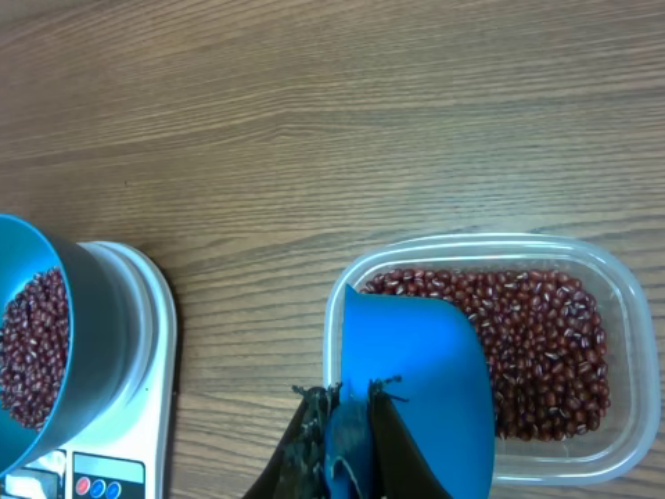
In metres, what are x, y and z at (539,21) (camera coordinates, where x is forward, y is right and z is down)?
(0.307, 0.147, -0.162)

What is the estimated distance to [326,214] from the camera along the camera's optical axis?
1.108ft

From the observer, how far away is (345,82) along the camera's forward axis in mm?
352

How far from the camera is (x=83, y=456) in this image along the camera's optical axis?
1.145ft

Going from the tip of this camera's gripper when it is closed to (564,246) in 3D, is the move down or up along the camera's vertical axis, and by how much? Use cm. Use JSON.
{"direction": "up", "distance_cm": 3.6}

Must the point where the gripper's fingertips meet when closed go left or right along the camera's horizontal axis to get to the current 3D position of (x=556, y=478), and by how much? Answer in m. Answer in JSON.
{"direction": "right", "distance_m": 0.096}

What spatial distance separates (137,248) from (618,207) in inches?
14.43

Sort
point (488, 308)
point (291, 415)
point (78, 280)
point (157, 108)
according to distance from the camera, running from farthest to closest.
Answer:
1. point (157, 108)
2. point (291, 415)
3. point (78, 280)
4. point (488, 308)

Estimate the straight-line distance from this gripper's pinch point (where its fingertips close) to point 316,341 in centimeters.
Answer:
23.0

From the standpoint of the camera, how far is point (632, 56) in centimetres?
28.2

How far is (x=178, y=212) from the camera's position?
1.262ft

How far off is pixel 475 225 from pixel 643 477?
175 millimetres

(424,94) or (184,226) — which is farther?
(184,226)

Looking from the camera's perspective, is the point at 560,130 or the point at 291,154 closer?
the point at 560,130

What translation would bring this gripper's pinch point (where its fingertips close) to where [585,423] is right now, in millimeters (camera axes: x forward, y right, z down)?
(128, 125, 55)

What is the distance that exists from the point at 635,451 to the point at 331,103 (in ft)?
0.964

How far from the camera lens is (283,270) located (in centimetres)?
34.2

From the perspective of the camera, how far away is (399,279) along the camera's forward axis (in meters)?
0.254

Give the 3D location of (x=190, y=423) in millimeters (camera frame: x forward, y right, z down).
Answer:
(346, -107, 131)

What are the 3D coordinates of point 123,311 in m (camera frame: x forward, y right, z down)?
(0.332, -0.149, 0.044)

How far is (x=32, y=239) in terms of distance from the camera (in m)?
0.325

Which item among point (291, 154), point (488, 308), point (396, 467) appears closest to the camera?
point (396, 467)

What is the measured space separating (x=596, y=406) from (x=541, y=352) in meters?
0.037

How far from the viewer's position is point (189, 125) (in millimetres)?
398

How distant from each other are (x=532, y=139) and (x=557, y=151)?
0.060 feet

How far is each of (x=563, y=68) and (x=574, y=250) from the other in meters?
0.156

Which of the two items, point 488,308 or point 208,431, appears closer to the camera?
point 488,308
